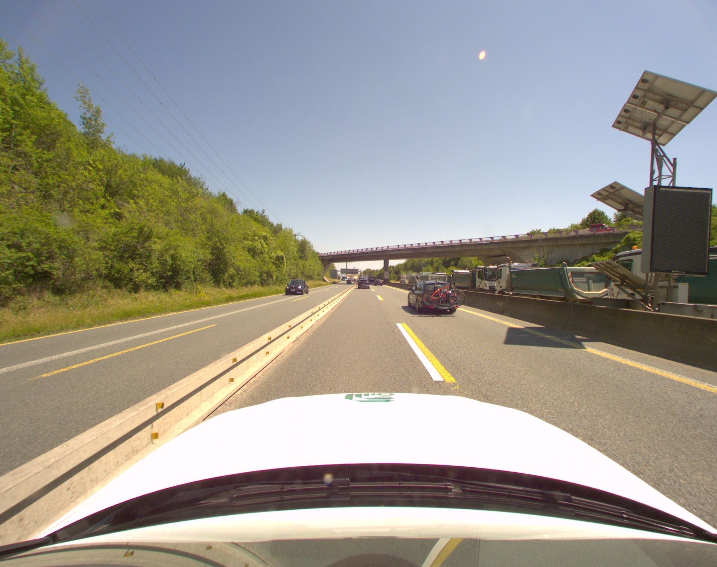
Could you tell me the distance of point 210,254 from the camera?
27.2 m

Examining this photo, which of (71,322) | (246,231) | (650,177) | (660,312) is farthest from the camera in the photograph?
(246,231)

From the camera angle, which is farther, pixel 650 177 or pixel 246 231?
pixel 246 231

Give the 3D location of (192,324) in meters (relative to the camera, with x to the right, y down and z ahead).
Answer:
(-5.76, 1.40, 10.86)

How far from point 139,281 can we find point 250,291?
1302 cm

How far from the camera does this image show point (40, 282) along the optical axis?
1333cm

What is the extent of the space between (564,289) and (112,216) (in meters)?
27.0

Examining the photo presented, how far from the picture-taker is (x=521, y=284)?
18957mm

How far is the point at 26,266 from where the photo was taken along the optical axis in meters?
12.6

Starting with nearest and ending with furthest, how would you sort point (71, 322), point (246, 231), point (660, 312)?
point (660, 312)
point (71, 322)
point (246, 231)

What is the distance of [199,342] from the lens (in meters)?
7.65

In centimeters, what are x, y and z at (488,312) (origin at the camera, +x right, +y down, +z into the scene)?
(566, 125, 1321)

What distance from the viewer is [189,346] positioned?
7301 mm

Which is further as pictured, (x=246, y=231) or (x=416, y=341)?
(x=246, y=231)

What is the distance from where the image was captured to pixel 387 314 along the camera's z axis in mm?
13176

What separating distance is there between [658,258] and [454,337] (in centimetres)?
510

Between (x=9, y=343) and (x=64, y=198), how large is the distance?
13.1 m

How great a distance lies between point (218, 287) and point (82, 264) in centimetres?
1399

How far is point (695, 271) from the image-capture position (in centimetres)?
708

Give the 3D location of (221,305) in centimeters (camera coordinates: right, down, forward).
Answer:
(-829, 133, 1881)

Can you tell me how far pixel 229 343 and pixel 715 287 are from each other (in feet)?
42.1

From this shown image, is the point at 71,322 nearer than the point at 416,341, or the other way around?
the point at 416,341

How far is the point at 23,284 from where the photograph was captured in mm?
12217
